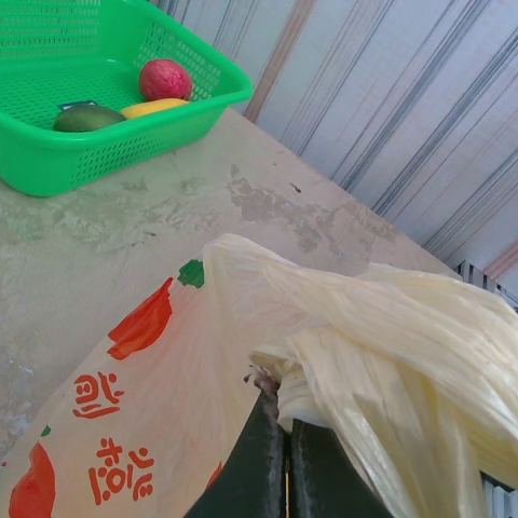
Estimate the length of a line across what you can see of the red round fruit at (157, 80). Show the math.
Physical span ≈ 6.9 cm
Edges: (139, 80), (191, 80)
Span in pixels = 191 − 139 = 52 px
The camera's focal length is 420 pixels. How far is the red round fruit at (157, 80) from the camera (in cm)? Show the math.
Depth = focal length × physical span / span in pixels = 420 × 6.9 / 52 = 55.7 cm
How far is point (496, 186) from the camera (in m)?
0.678
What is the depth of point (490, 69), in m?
0.611
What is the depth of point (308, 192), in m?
0.652
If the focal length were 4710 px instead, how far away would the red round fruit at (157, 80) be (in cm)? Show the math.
Depth = focal length × physical span / span in pixels = 4710 × 6.9 / 52 = 625.0 cm
